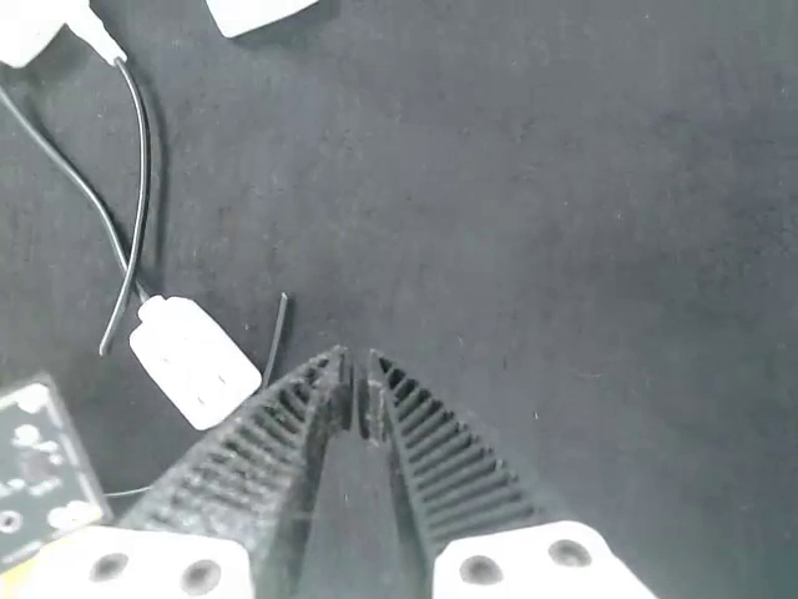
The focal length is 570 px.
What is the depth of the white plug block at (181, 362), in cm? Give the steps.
Real size ≈ 3.3 cm
Edges: (158, 384), (221, 328)
Size in pixels = √((221 - 158)² + (384 - 328)²) = 84 px
Distance = focal length · real size / size in pixels = 570 · 3.3 / 84 = 22.4 cm
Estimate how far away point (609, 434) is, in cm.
23.1
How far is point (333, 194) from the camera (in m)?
0.248
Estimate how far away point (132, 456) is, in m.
0.241
